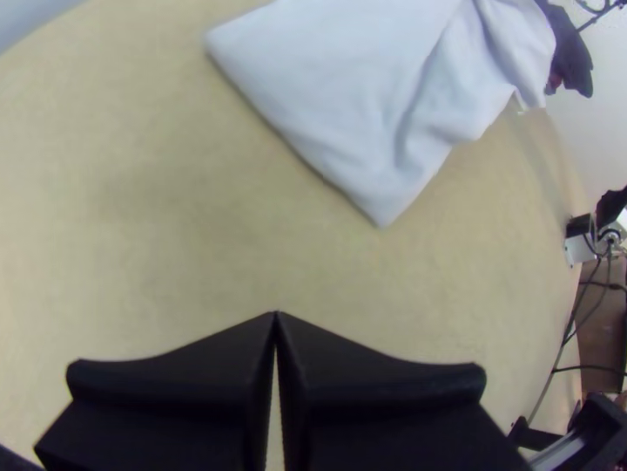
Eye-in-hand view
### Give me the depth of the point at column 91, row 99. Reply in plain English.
Roughly 0.170 m from the viewpoint.

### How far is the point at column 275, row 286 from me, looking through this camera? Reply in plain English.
It's roughly 0.197 m from the lens.

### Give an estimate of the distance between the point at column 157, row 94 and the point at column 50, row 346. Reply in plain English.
0.201 m

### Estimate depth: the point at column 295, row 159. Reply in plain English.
Roughly 0.221 m from the viewpoint.

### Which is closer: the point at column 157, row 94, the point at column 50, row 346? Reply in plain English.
The point at column 50, row 346 is closer.

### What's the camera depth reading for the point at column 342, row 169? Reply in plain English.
It's about 0.221 m away.

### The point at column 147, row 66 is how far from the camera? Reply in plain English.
Close to 0.192 m.

